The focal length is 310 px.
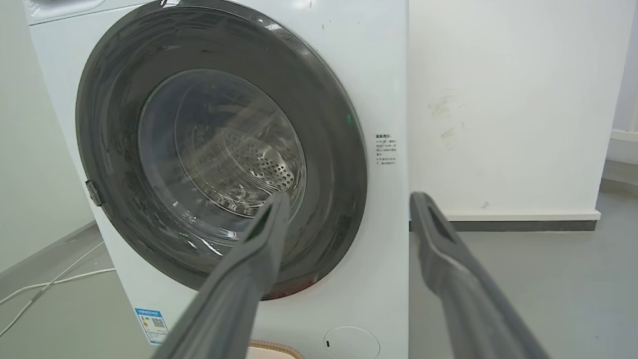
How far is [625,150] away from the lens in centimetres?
121.3

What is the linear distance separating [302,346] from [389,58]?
57.4 cm

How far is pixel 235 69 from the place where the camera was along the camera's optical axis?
0.44 m

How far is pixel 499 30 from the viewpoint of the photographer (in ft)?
2.74

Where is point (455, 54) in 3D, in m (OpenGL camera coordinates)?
(0.405, 0.373, -0.886)

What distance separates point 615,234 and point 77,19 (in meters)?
1.50

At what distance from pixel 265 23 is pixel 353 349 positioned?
59.7 centimetres

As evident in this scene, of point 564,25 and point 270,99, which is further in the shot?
point 564,25

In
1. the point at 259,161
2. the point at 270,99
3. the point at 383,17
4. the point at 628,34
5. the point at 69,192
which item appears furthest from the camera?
the point at 69,192

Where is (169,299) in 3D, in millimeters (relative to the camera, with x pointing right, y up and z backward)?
(-316, -255, -672)

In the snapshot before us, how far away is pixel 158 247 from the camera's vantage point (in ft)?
1.91

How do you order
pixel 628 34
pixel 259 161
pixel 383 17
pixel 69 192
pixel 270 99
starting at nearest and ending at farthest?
pixel 383 17 → pixel 270 99 → pixel 259 161 → pixel 628 34 → pixel 69 192

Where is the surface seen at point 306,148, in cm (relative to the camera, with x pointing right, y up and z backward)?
(-1.8, 4.5, -45.1)

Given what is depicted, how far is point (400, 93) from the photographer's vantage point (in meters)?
0.41

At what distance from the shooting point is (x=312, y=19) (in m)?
0.41

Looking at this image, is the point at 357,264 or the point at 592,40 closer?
the point at 357,264

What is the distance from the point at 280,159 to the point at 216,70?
0.17m

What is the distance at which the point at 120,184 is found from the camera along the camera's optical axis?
0.56 m

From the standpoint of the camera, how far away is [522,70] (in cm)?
85.6

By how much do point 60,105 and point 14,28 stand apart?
92.0 cm

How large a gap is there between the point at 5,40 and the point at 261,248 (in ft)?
5.00

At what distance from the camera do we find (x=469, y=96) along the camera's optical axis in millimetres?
918

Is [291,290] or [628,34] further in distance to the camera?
[628,34]
